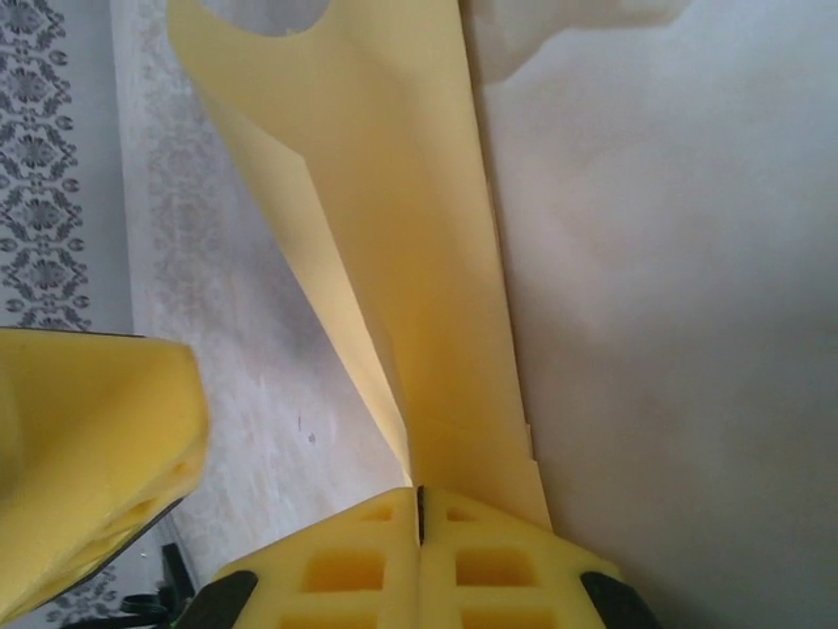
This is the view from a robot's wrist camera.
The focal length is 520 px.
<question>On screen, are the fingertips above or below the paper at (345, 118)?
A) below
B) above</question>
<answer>A) below</answer>
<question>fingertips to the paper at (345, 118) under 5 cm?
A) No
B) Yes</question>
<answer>A) No</answer>
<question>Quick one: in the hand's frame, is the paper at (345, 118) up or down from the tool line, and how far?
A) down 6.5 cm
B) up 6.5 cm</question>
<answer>B) up 6.5 cm</answer>
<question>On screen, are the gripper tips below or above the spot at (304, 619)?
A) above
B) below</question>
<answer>A) above</answer>
